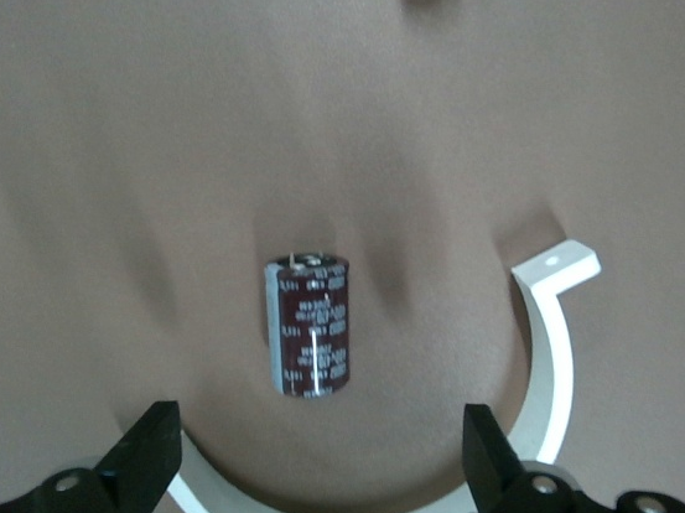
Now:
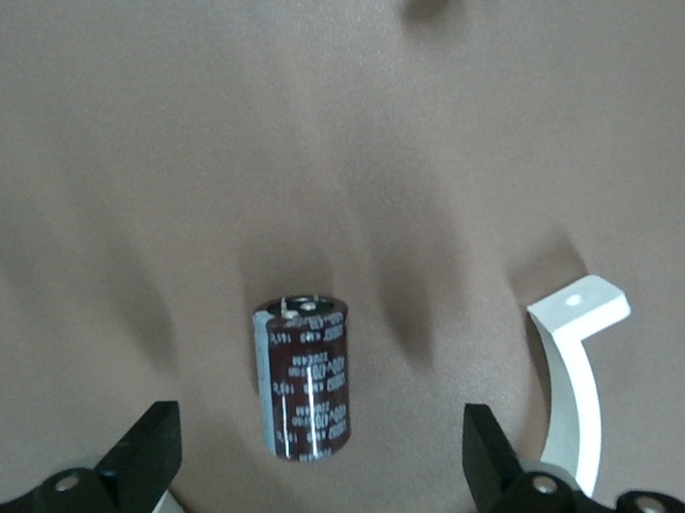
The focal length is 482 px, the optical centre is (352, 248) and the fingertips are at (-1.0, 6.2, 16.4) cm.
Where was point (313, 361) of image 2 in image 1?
[317, 307]
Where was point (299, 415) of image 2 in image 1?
[304, 355]
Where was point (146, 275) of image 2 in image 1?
[166, 233]
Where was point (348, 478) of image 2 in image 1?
[347, 419]
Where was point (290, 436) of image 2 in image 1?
[296, 375]
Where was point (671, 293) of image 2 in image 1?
[641, 255]
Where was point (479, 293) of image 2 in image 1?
[468, 255]
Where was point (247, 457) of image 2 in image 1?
[255, 401]
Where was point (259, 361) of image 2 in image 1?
[269, 308]
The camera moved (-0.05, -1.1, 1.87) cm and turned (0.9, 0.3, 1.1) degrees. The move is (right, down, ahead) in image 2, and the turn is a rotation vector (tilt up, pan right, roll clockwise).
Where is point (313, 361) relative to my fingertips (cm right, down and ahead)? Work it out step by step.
Same point in image 1: (317, 307)
Lens distortion: small
Corrected for the turn = (317, 307) rotated by (-0.9, -0.3, -1.1) degrees = (316, 315)
Parallax in y = 315 − 361 = -46 px
Pixels from centre = 315 − 248 = 67 px
Depth = (focal length × move down − pixels from centre × move ahead) ÷ parallax = (482 × (-1.1) − 67 × 1.87) ÷ (-46) = (-530.2 − 125.29) ÷ (-46) = -655.49 ÷ (-46) = 14.2 cm
Right of the camera = (x − centre x) × depth ÷ focal length = (313 − 352) × 14.2 ÷ 482 = -1.1 cm
Down from the camera = (y − centre y) × depth ÷ focal length = (361 − 248) × 14.2 ÷ 482 = 3.3 cm
From the fingertips = (right, down, depth) − fingertips = (-1.1, 3.3, 14.2) − (-1.0, 6.2, 16.4) = (-0.1, -2.9, -2.2) cm
Between the fingers? no
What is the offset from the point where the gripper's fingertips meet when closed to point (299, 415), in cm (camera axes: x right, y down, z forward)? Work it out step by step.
Same point in image 1: (304, 355)
Lens distortion: small
Corrected for the turn = (304, 355) rotated by (-0.9, -0.3, -1.1) degrees = (303, 364)
Parallax in y = 364 − 415 = -51 px
Pixels from centre = 364 − 248 = 116 px
Depth = (focal length × move down − pixels from centre × move ahead) ÷ parallax = (482 × (-1.1) − 116 × 1.87) ÷ (-51) = (-530.2 − 216.92) ÷ (-51) = -747.12 ÷ (-51) = 14.6 cm
Right of the camera = (x − centre x) × depth ÷ focal length = (299 − 352) × 14.6 ÷ 482 = -1.6 cm
Down from the camera = (y − centre y) × depth ÷ focal length = (415 − 248) × 14.6 ÷ 482 = 5.1 cm
From the fingertips = (right, down, depth) − fingertips = (-1.6, 5.1, 14.6) − (-1.0, 6.2, 16.4) = (-0.6, -1.1, -1.8) cm
Between the fingers? maybe
